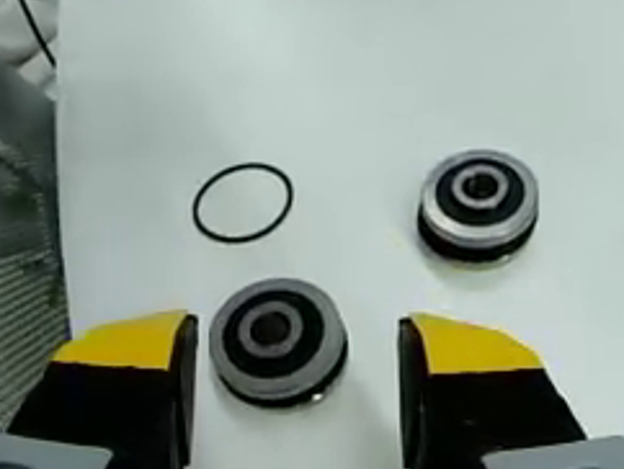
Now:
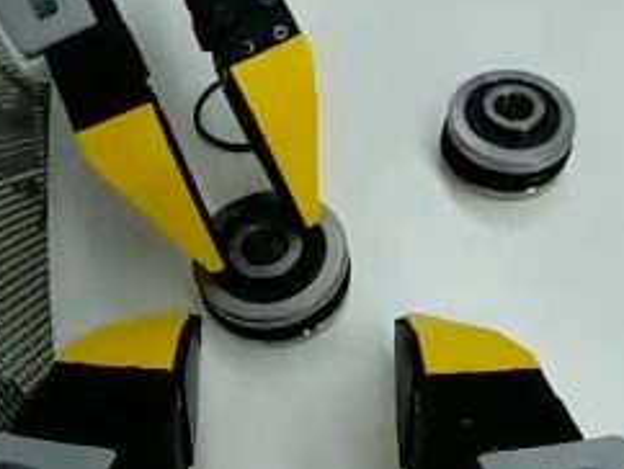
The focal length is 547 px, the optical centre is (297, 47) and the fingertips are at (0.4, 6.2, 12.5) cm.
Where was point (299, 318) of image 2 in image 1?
[303, 388]
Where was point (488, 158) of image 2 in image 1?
[460, 237]
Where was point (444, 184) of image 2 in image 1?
[422, 257]
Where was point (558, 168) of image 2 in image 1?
[526, 236]
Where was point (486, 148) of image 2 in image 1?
[457, 228]
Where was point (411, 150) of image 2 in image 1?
[391, 229]
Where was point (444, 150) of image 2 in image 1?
[420, 230]
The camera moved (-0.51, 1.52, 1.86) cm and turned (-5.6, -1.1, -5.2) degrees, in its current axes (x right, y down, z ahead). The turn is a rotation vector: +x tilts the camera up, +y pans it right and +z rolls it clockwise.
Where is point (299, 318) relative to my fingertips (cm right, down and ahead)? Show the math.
In image 1: (303, 388)
Lens distortion: too large to triangulate
Estimated depth ≈ 12.4 cm
Right of the camera ≈ 0.0 cm
Down from the camera ≈ 6.7 cm
From the fingertips = (right, down, depth) − fingertips = (0.0, 6.7, 12.4) − (0.4, 6.2, 12.5) = (-0.4, 0.5, -0.1) cm
Between the fingers? yes
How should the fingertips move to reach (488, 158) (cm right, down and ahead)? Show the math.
In image 1: (460, 237)
Lens distortion: large, but it mostly cancels out here
With the camera's turn undone = (460, 237) rotated by (5.6, 1.1, 5.2) degrees = (451, 194)
Shift in x = 451 − 488 = -37 px
Pixels from centre = 451 − 297 = 154 px
Depth = (focal length × move right − pixels from centre × move ahead) / shift = (547 × (-0.51) − 154 × 1.86) / (-37) = (-278.97 − 286.44) / (-37) = -565.41 / (-37) = 15.3 cm
Right of the camera ≈ 5.7 cm
Down from the camera ≈ 3.3 cm
From the fingertips = (right, down, depth) − fingertips = (5.7, 3.3, 15.3) − (0.4, 6.2, 12.5) = (5.3, -2.9, 2.8) cm
Between the fingers? no
